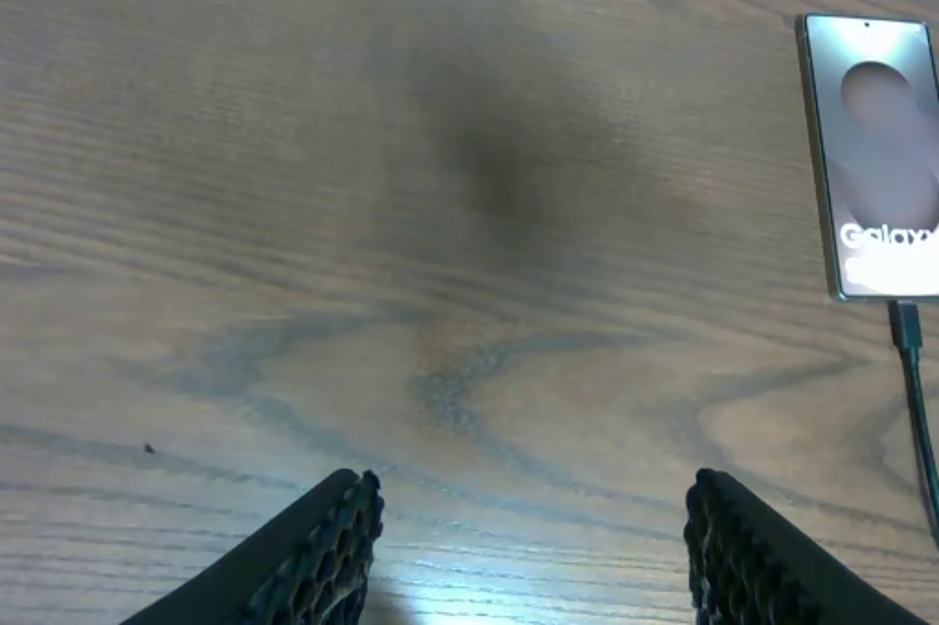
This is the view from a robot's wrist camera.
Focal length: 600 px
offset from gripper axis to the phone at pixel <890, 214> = right by 18.4 cm, down by 2.5 cm
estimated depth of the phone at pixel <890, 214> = 30.6 cm
